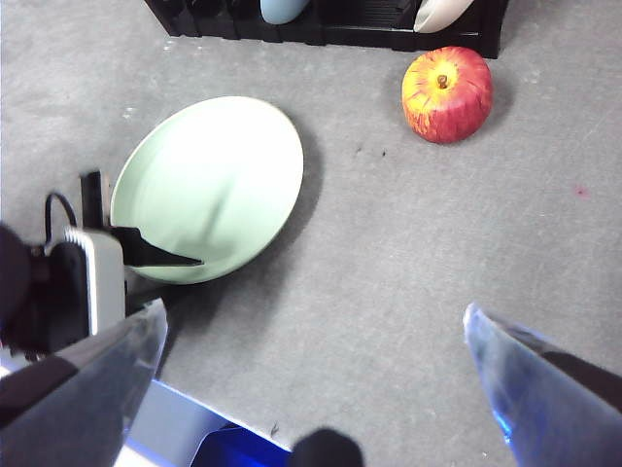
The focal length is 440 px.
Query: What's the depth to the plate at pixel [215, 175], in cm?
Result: 44.4cm from the camera.
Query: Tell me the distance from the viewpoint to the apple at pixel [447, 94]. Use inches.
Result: I'd say 13.1in.
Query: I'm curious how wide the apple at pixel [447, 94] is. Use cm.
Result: The apple at pixel [447, 94]: about 6.9cm.
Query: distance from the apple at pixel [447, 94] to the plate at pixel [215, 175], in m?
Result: The distance is about 0.236m.
